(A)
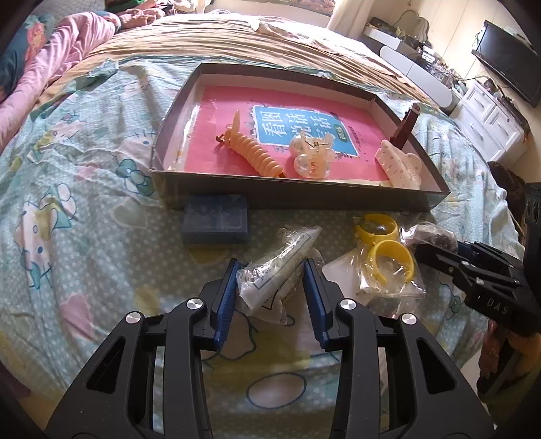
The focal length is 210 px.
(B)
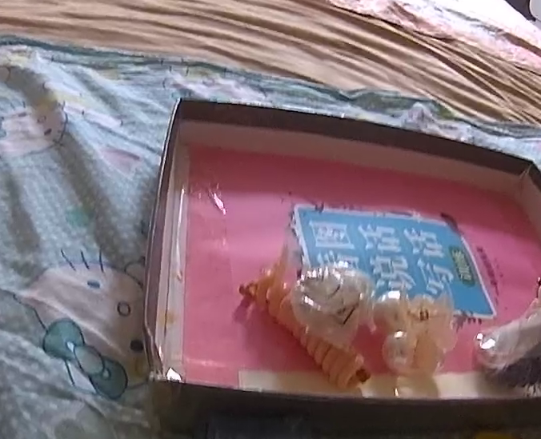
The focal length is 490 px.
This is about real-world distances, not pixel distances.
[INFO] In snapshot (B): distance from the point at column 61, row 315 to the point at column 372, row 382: 15.2 cm
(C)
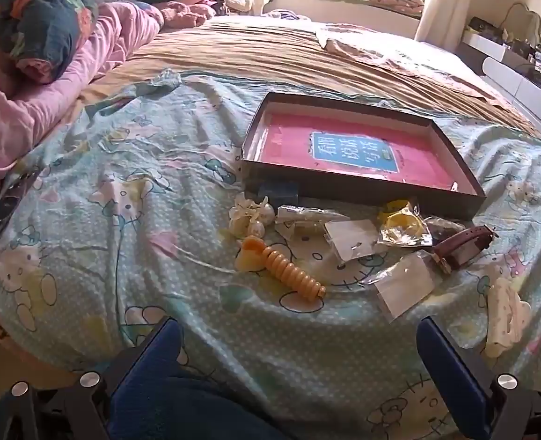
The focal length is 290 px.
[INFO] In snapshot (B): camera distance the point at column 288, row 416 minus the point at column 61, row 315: -3.5 cm
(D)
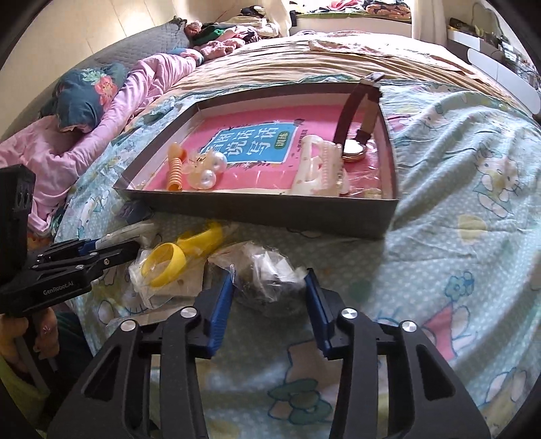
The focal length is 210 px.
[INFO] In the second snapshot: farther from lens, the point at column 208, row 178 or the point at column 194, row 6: the point at column 194, row 6
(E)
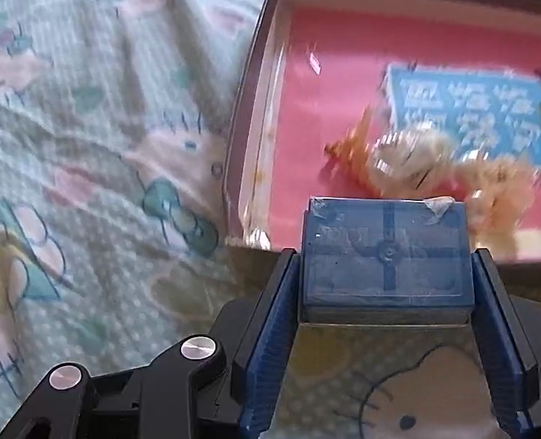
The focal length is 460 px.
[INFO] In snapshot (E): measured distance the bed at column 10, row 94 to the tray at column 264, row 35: 18.7 cm
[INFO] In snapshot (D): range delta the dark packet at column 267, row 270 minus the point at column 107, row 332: -2.5 cm
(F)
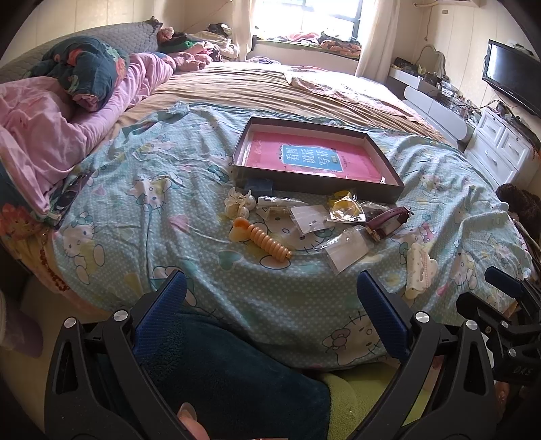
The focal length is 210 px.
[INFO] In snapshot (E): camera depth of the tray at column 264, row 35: 26.0 cm
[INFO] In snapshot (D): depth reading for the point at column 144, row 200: 19.6 cm
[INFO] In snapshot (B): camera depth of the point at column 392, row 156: 37.8 cm
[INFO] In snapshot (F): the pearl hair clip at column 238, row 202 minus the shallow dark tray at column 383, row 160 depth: -12.0 cm
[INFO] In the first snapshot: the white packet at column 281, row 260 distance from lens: 10.7 cm
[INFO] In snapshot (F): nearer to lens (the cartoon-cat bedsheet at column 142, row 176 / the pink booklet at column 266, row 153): the cartoon-cat bedsheet
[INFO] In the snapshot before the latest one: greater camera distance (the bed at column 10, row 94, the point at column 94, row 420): the bed at column 10, row 94
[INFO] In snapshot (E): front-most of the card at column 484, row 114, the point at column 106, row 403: the point at column 106, row 403
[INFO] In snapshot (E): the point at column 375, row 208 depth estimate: 11.3 cm
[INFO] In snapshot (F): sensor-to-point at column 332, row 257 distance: 23.4 cm
